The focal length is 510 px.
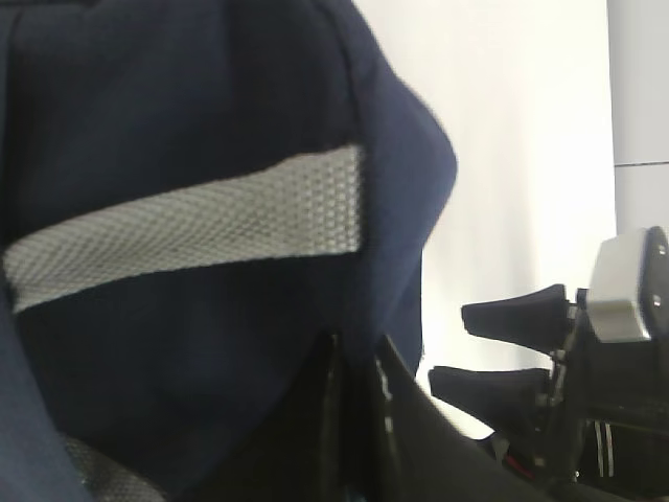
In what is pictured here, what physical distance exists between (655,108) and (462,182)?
0.40m

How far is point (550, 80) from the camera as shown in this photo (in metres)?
0.60

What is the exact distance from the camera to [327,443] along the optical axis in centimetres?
7.5

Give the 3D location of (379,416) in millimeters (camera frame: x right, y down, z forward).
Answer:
(7, 29, 82)

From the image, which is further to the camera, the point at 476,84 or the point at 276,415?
the point at 476,84

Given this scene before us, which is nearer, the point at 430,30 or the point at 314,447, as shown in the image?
the point at 314,447

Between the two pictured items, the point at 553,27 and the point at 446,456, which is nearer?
the point at 446,456

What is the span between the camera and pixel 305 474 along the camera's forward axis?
67 mm

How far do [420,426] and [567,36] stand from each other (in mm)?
666

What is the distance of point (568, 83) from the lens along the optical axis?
0.63 meters

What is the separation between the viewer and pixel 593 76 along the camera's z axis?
684 millimetres

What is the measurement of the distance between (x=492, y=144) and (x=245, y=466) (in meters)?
0.50

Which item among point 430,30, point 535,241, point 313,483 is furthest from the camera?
point 535,241

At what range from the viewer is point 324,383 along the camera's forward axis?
0.302 feet

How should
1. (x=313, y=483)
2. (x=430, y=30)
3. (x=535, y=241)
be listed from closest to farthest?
(x=313, y=483) < (x=430, y=30) < (x=535, y=241)

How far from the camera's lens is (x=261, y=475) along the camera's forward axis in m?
0.07

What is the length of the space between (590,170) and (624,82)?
0.492ft

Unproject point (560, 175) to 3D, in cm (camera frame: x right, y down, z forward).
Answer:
(27.5, -7.2, 62.8)

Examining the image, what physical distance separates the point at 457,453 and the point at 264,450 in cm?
2.7

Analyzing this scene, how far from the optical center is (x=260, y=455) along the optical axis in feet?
0.23

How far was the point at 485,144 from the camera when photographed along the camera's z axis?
513 mm

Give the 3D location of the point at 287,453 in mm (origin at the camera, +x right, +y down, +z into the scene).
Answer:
(-6, 30, 72)

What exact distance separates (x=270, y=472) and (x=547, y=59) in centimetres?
62.7
